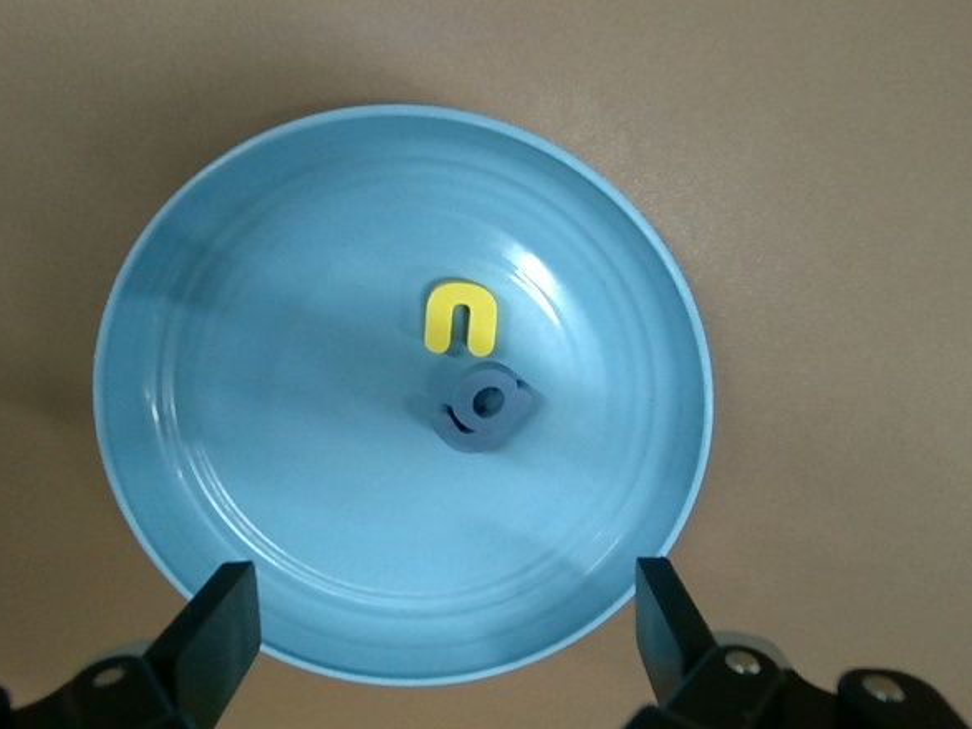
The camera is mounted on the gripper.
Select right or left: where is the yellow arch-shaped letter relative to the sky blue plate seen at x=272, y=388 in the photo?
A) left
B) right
B
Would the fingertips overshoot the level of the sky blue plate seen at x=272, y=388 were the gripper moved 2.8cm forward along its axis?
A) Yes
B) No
B
